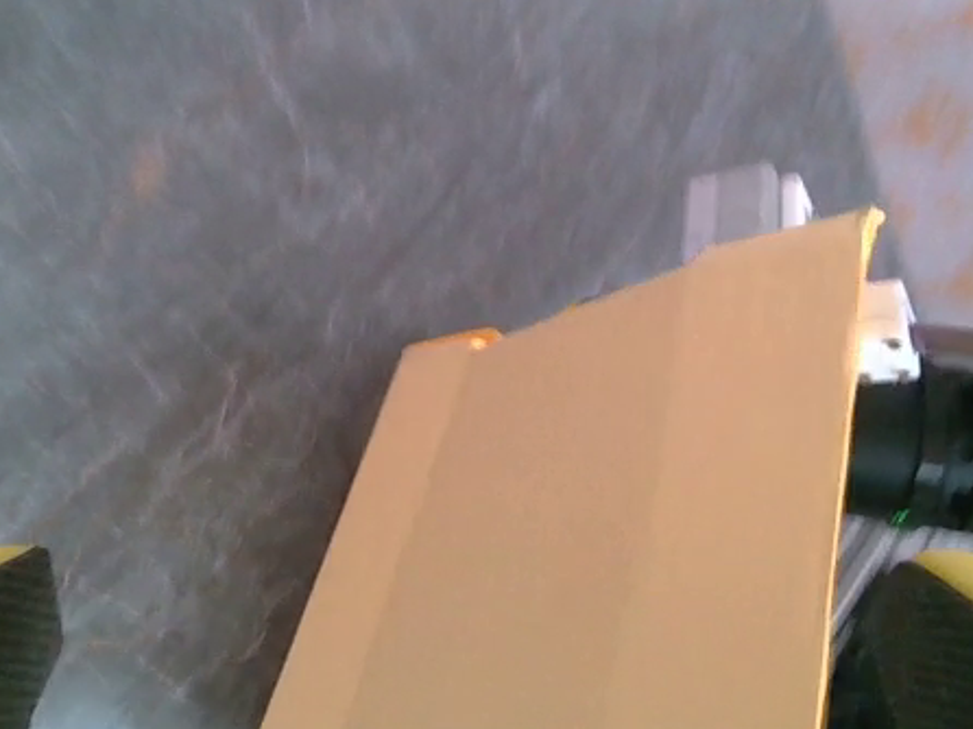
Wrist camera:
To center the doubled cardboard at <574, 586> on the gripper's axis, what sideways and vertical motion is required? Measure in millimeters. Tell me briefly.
Shift 22 mm right and 66 mm down.
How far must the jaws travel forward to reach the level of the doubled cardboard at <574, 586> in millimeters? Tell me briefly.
About 64 mm, forward only.
